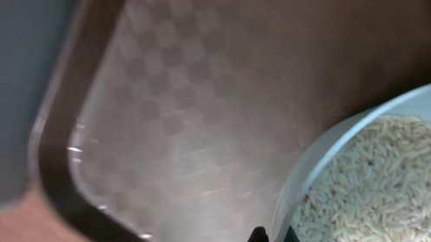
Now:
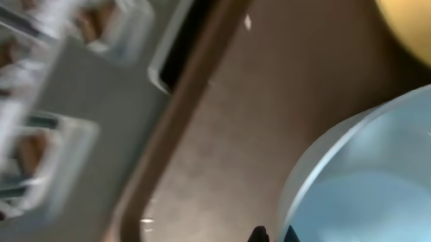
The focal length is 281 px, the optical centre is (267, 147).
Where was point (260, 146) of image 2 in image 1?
[199, 64]
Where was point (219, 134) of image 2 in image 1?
[150, 47]
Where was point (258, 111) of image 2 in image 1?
[197, 18]
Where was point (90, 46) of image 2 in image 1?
out of view
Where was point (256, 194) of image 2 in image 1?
[194, 124]
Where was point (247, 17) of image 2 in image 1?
out of view
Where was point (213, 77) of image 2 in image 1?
out of view
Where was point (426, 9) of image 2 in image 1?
out of view
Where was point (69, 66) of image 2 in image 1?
out of view
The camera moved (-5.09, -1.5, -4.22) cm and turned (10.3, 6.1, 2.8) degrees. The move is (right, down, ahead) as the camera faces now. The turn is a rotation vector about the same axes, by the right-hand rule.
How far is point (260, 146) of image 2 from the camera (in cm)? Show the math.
Match in image 1: (199, 64)
Lens distortion: small
Without the rotation = (199, 64) rotated by (-10.3, -6.1, -2.8) degrees = (167, 119)
Parallax in x = 167 - 260 = -93 px
Pixels from centre = 167 - 267 = -100 px
Depth = (focal length * move right - pixels from centre * move ahead) / parallax = (281 * (-5.09) - (-100) * (-4.22)) / (-93) = (-1430.29 - 422) / (-93) = -1852.29 / (-93) = 19.9 cm
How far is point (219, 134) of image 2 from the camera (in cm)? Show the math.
Match in image 1: (150, 47)
Lens distortion: small
Without the rotation = (150, 47) rotated by (-10.3, -6.1, -2.8) degrees = (116, 104)
Parallax in x = 116 - 219 = -103 px
Pixels from centre = 116 - 267 = -151 px
Depth = (focal length * move right - pixels from centre * move ahead) / parallax = (281 * (-5.09) - (-151) * (-4.22)) / (-103) = (-1430.29 - 637.22) / (-103) = -2067.51 / (-103) = 20.1 cm
